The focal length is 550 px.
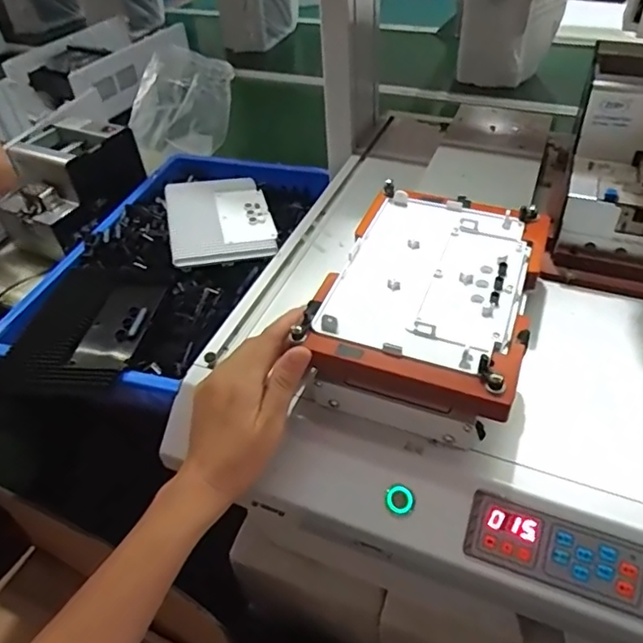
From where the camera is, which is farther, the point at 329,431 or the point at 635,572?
the point at 329,431

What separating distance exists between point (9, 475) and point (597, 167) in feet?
3.042

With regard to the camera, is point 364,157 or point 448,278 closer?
point 448,278

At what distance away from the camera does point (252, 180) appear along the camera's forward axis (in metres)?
0.812

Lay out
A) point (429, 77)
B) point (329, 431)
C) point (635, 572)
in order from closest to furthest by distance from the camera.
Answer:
point (635, 572), point (329, 431), point (429, 77)

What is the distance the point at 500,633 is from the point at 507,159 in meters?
0.520

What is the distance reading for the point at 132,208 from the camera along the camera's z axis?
78.2 cm

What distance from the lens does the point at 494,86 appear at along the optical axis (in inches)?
47.26

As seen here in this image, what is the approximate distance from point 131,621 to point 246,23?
1.435 metres

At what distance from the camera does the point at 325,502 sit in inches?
16.42

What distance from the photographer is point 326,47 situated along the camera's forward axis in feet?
2.001

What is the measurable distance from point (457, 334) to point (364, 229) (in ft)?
0.472

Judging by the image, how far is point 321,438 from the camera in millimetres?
431

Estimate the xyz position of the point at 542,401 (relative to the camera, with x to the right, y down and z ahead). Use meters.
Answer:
(0.170, 0.060, 0.421)

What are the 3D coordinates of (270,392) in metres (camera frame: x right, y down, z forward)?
(-0.035, 0.049, 0.395)

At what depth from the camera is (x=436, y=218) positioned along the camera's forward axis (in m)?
0.491

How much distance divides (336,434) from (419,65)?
1.176 meters

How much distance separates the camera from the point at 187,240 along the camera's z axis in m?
0.703

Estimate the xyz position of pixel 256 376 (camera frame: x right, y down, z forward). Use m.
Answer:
(-0.045, 0.038, 0.396)

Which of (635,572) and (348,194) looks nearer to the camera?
(635,572)

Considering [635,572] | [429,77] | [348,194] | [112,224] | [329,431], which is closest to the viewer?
[635,572]

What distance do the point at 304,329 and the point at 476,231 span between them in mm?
185

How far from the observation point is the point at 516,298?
41.8cm
